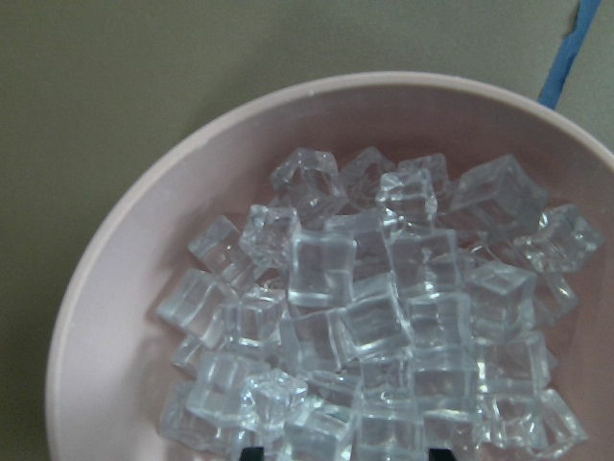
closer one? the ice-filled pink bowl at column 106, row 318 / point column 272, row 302 ice-filled pink bowl at column 106, row 318
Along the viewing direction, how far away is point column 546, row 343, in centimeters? 19.0
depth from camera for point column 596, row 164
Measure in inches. 5.1
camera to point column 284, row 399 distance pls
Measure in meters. 0.163
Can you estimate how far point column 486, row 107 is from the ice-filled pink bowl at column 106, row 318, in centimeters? 13.4
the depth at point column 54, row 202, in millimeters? 214
